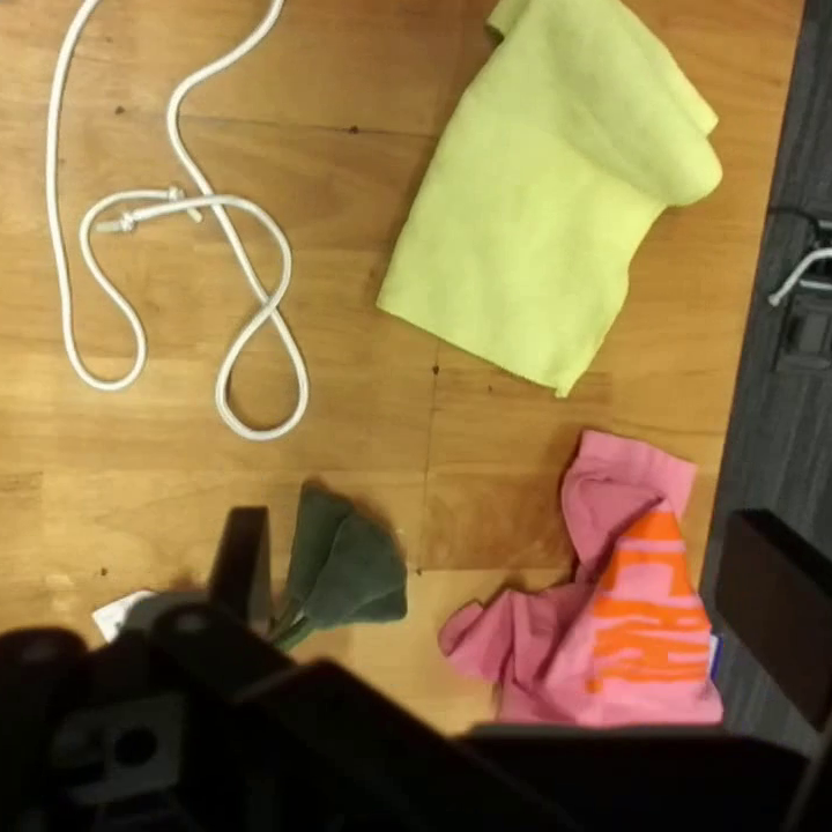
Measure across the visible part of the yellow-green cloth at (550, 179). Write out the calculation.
Actual size ≈ 15.7 cm
Opposite edges: (445, 128), (650, 228)
Size in the image = √((650 − 445)² + (228 − 128)²) = 228 px
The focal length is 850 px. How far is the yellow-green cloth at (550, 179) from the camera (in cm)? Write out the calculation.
Depth = focal length × actual size / size in the image = 850 × 15.7 / 228 = 58.5 cm
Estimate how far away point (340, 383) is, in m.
0.580
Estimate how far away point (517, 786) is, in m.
0.077
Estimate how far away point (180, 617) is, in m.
0.115
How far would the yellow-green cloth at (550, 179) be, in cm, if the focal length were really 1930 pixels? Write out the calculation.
Depth = focal length × actual size / size in the image = 1930 × 15.7 / 228 = 132.9 cm
